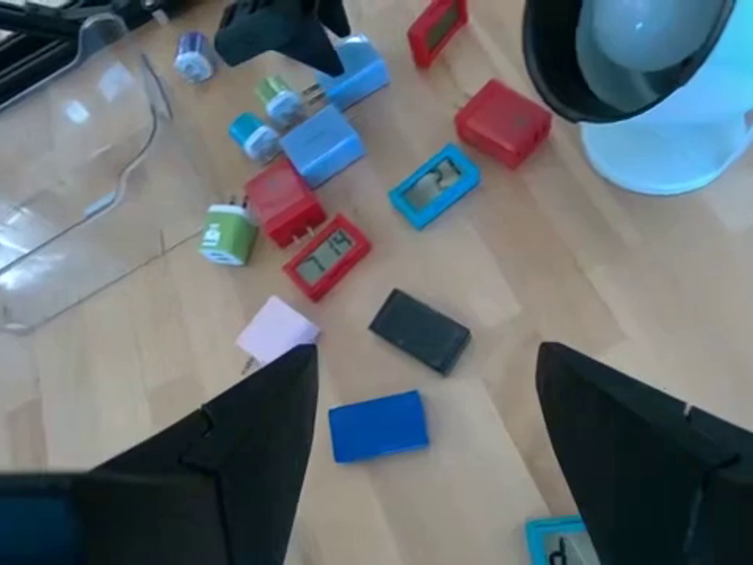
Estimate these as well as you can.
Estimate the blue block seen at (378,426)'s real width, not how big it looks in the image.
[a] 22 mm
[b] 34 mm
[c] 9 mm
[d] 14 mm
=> [b] 34 mm
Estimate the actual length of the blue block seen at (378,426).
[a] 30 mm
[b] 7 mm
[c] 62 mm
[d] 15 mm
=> [c] 62 mm
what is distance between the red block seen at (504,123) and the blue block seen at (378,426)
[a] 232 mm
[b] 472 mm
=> [a] 232 mm
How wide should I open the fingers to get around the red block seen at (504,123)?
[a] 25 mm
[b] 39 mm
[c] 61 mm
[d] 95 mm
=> [c] 61 mm
